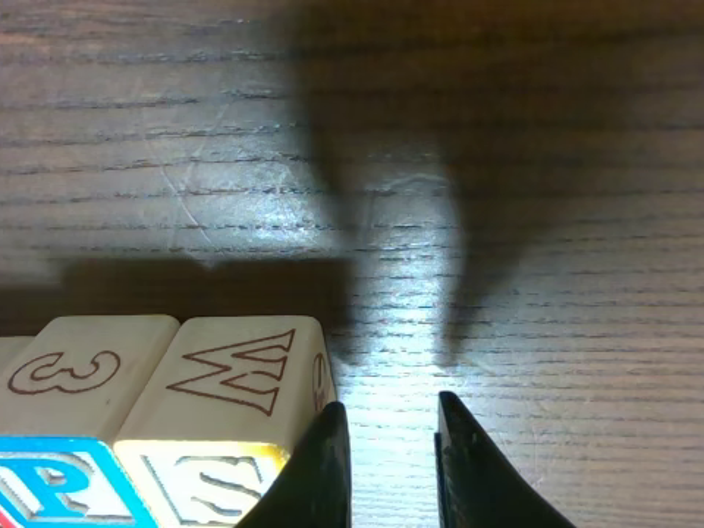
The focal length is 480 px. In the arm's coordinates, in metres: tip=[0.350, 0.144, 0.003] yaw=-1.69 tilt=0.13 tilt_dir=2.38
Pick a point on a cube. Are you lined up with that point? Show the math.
Cube: pixel (239, 389)
Spot straight below the gripper: (377, 385)
Gap right in the image ~ -0.022 m
Gap up in the image ~ 0.017 m
Image right, in the arm's axes = (cos(yaw), sin(yaw)) = (cos(-1.69), sin(-1.69)) = (-0.119, -0.993)
Image up, in the arm's axes = (-sin(yaw), cos(yaw)) = (0.993, -0.119)
Move = gap right * image right + gap up * image up = -0.022 * (-0.119, -0.993) + 0.017 * (0.993, -0.119) = (0.019, 0.020) m
Target = tip + move = (0.350, 0.144) + (0.019, 0.020) = (0.369, 0.164) m
Distance to move = sqrt(0.019**2 + 0.020**2) = 0.028 m
Lined up (within 0.02 m)? 0.028 >= 0.02, so no
